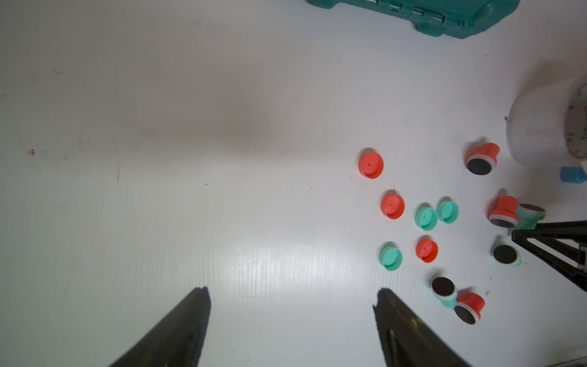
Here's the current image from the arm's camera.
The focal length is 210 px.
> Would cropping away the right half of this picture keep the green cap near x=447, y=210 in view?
no
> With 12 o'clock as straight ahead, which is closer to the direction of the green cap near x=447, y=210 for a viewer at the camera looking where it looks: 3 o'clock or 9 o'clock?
3 o'clock
